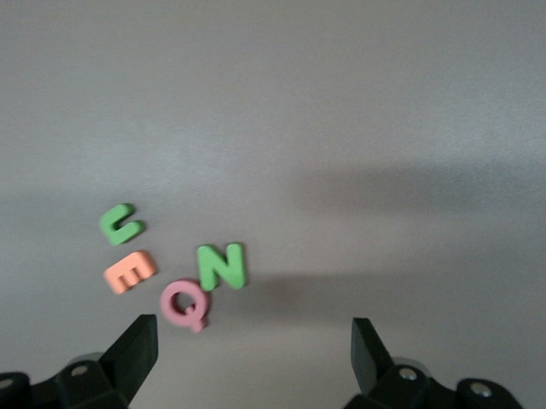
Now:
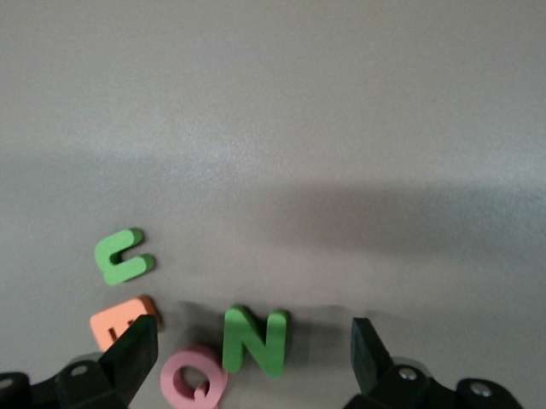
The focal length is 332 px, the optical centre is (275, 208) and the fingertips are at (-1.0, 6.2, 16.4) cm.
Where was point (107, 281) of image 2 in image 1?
[112, 243]
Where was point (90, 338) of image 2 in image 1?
[105, 288]
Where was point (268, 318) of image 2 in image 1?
[227, 247]
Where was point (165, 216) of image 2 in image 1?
[146, 191]
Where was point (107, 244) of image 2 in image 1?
[107, 217]
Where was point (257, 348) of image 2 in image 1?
[223, 270]
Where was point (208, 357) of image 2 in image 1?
[193, 284]
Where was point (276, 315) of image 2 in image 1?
[233, 245]
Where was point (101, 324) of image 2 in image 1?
[111, 275]
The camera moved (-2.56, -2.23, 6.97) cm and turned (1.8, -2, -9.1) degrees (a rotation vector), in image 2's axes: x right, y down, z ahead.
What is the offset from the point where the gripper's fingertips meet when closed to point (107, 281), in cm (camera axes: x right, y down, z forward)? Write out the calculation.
Same point in image 1: (112, 243)
Lens distortion: small
With the camera's turn undone = (112, 243) rotated by (-1.8, 2, 9.1) degrees = (121, 228)
Disparity in y = 228 - 281 = -53 px
Pixels from centre = 228 - 208 = 20 px
Depth = (focal length × move down - pixels from centre × move ahead) / disparity = (332 × (-2.23) - 20 × 6.97) / (-53) = (-740.36 - 139.4) / (-53) = -879.76 / (-53) = 16.6 cm
Right of the camera = (x - centre x) × depth / focal length = (107 - 275) × 16.6 / 332 = -8.4 cm
Down from the camera = (y - centre y) × depth / focal length = (281 - 208) × 16.6 / 332 = 3.7 cm
Offset = (right, down, depth) - fingertips = (-8.4, 3.7, 16.6) - (-1.0, 6.2, 16.4) = (-7.4, -2.5, 0.2) cm
If I closed now, would that point be between the fingertips? no
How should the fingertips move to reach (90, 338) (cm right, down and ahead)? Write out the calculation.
Same point in image 1: (105, 288)
Lens distortion: small
With the camera's turn undone = (105, 288) rotated by (-1.8, 2, 9.1) degrees = (107, 271)
Disparity in y = 271 - 338 = -67 px
Pixels from centre = 271 - 208 = 63 px
Depth = (focal length × move down - pixels from centre × move ahead) / disparity = (332 × (-2.23) - 63 × 6.97) / (-67) = (-740.36 - 439.11) / (-67) = -1179.47 / (-67) = 17.6 cm
Right of the camera ≈ -10.0 cm
Down from the camera ≈ 7.0 cm
Offset = (right, down, depth) - fingertips = (-10.0, 7.0, 17.6) - (-1.0, 6.2, 16.4) = (-9.0, 0.8, 1.2) cm
If I closed now, would that point be between the fingertips? no
